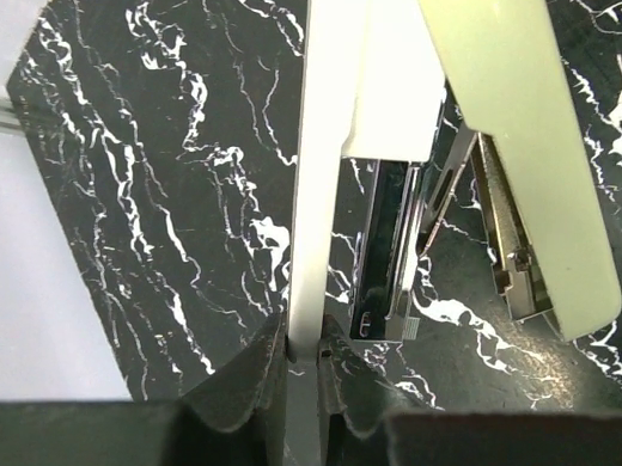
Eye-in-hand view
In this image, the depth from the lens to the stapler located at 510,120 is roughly 9 centimeters.
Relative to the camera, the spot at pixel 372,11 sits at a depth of 9 centimeters.
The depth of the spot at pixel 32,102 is 56 centimeters.
